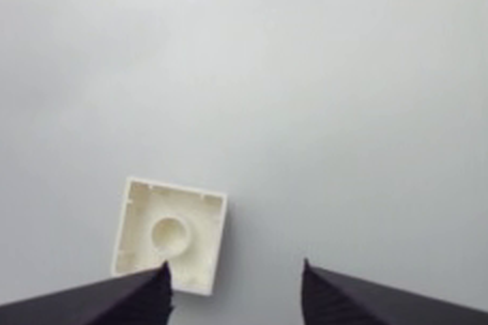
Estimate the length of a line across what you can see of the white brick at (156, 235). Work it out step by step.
Real size ≈ 3.5 cm
Edge pixels: (119, 229), (220, 247)
Size in pixels = √((220 - 119)² + (247 - 229)²) = 103 px
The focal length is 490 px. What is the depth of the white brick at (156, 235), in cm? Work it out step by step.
Depth = focal length · real size / size in pixels = 490 · 3.5 / 103 = 16.7 cm
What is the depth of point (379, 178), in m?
0.168
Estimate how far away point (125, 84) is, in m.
0.175
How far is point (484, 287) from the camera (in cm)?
16.2
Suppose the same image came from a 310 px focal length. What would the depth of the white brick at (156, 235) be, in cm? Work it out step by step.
Depth = focal length · real size / size in pixels = 310 · 3.5 / 103 = 10.5 cm
